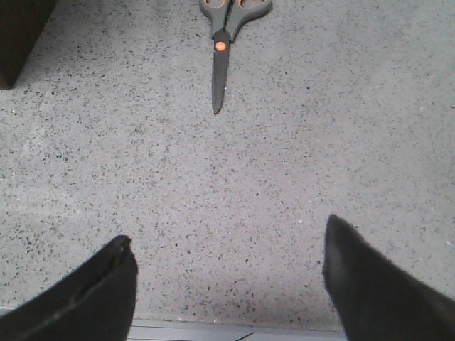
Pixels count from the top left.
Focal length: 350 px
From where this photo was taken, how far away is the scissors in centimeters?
Roughly 37.5 cm

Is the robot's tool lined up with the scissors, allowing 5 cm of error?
No

